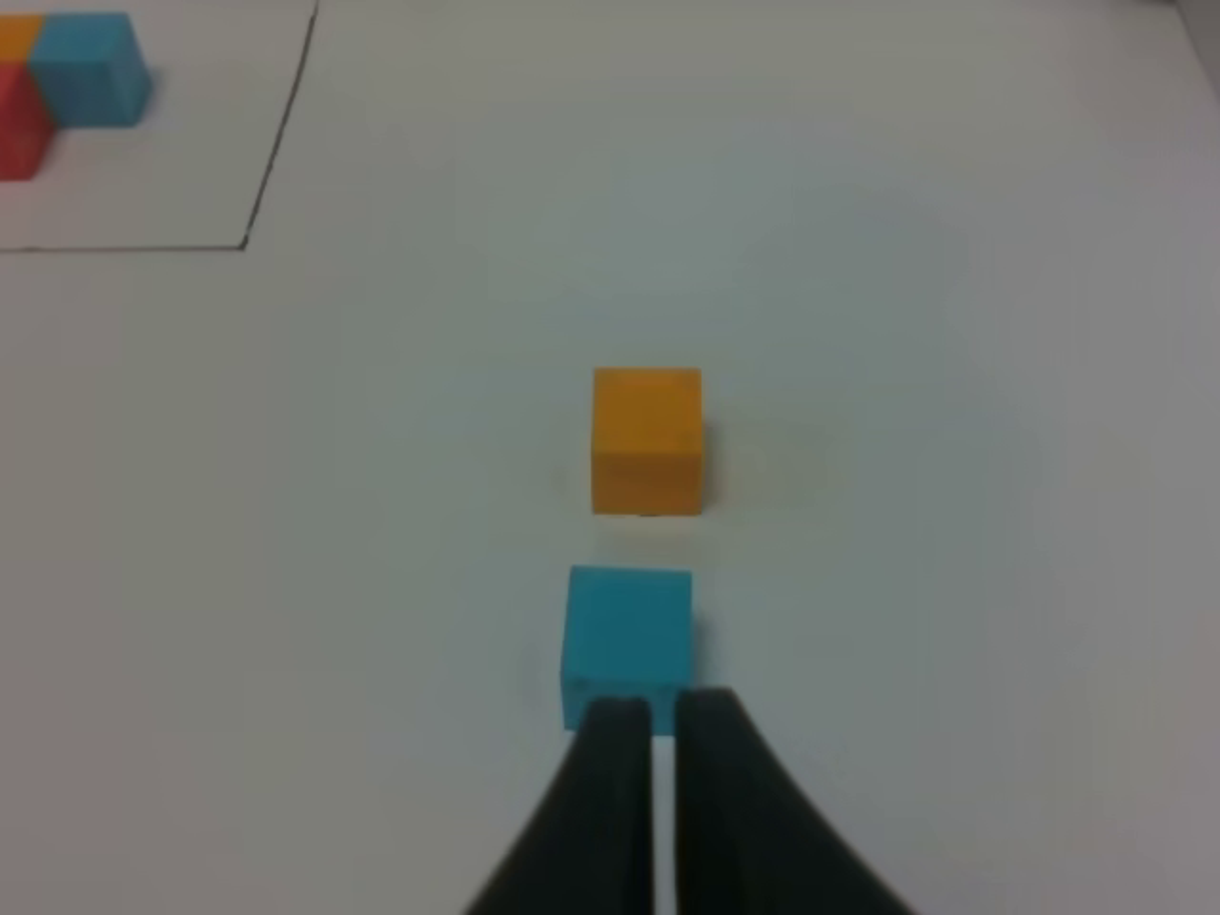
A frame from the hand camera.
<question>Where should a robot be, right or left of the red block at (27, 128), to push it away from the side edge of the picture it's nearest?
Options: right | left</question>
<answer>left</answer>
<question>Measuring each object's horizontal distance from the right edge of the image, which is closer, the red block at (27, 128) or the orange block at (645, 408)?
Options: the red block | the orange block</question>
<answer>the orange block</answer>
<question>Which side of the photo, top or bottom, should a crop start from so that the teal-blue cube at (630, 630) disappears before the red block at (27, 128)?
Options: bottom | top</question>
<answer>bottom</answer>
<question>A laser rangefinder at the camera fires one pulse that strikes both the red block at (27, 128) and the teal-blue cube at (630, 630). Does the reflection off the red block at (27, 128) come back earlier?
Options: no | yes</question>
<answer>no</answer>
